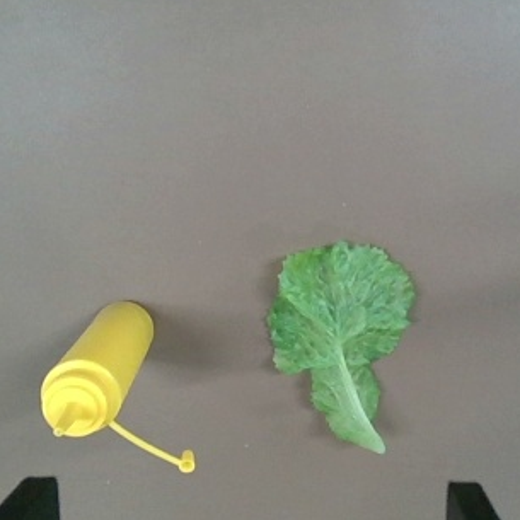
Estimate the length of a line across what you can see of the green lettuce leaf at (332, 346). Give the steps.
Physical size: about 14.0 cm
Opposite edges: (320, 412), (353, 244)
Apparent size = sqrt((353 - 320)^2 + (412 - 244)^2) = 171 px
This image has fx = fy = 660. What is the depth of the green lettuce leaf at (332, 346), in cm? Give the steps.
Distance = focal length * physical size / apparent size = 660 * 14.0 / 171 = 54.0 cm
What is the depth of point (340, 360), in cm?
52.5
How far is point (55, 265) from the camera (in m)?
0.52
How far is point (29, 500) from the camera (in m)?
0.14
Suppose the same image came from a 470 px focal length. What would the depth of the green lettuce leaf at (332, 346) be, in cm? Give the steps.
Distance = focal length * physical size / apparent size = 470 * 14.0 / 171 = 38.5 cm
